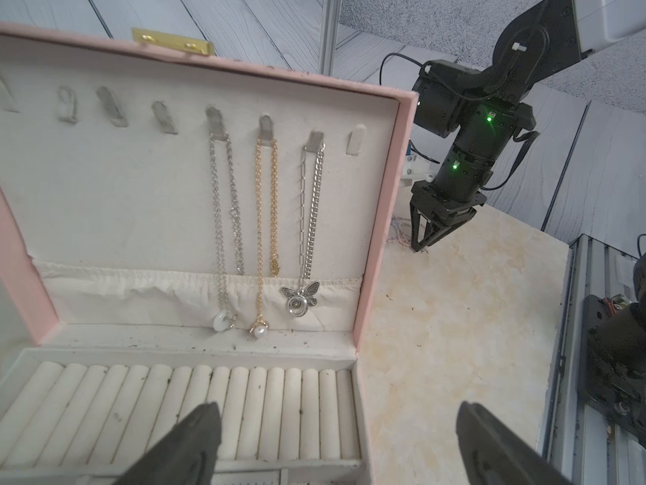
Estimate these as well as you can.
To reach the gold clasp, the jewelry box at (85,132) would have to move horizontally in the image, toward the right.
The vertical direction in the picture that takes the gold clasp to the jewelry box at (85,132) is down.
